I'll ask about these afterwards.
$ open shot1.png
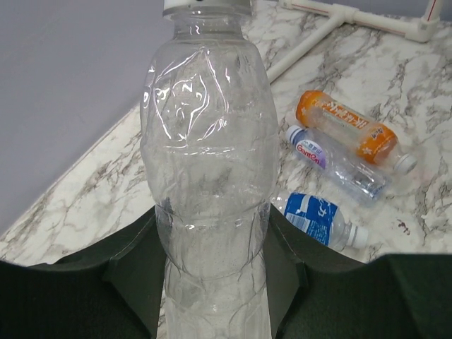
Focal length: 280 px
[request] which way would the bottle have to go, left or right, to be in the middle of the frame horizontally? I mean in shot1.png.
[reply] left
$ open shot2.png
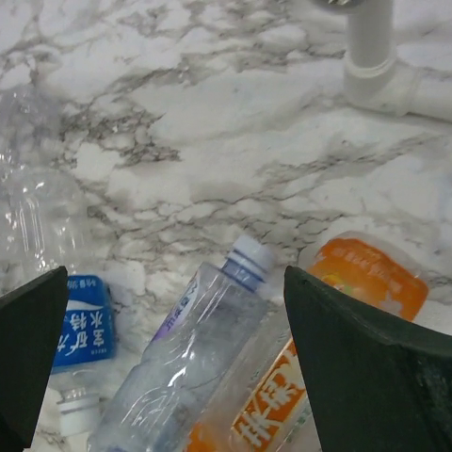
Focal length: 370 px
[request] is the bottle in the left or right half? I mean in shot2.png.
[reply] left
